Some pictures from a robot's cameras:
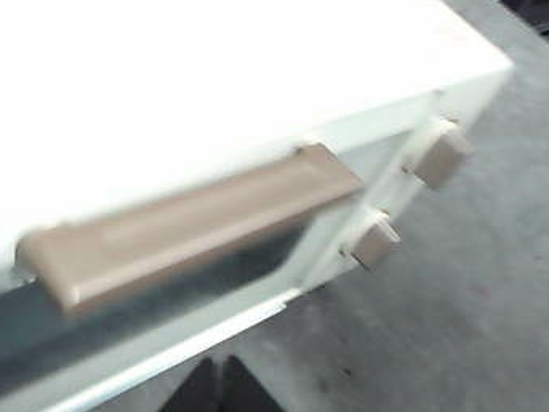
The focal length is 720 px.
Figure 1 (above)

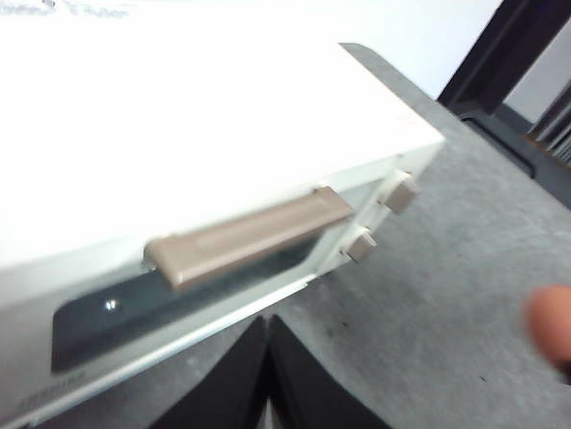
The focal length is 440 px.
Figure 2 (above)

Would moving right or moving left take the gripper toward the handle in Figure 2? left
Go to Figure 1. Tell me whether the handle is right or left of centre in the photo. left
